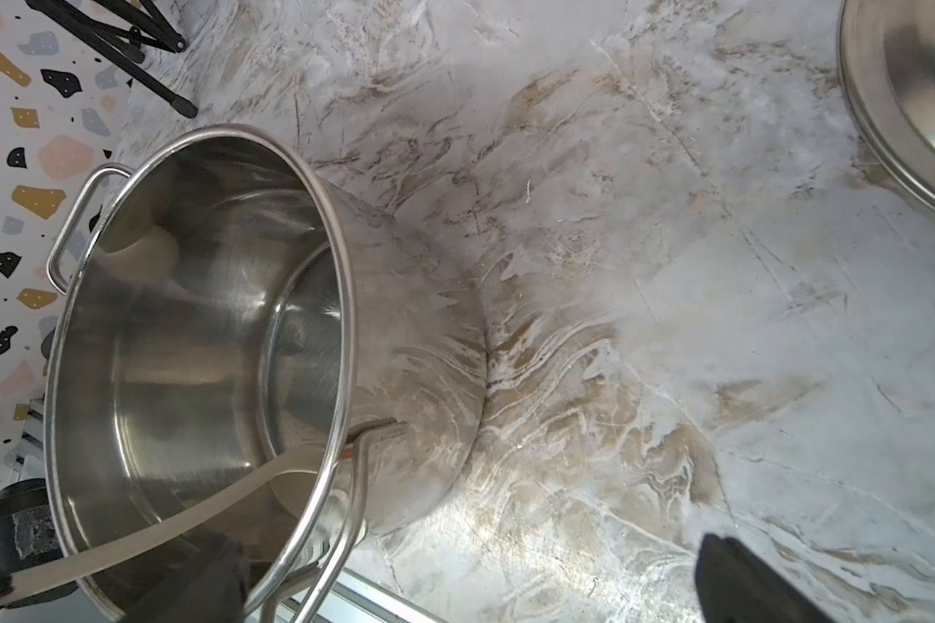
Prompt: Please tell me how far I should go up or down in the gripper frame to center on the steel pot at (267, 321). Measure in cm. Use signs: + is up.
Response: -13.5

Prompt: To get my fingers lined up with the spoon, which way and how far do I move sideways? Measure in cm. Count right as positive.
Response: -16.4

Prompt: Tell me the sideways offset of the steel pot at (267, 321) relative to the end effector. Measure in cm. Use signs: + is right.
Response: -20.0

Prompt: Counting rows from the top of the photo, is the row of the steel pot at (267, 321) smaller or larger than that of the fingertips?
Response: smaller

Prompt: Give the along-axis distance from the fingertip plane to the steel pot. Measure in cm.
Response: 32.3

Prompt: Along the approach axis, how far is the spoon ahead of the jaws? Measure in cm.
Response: 9.3

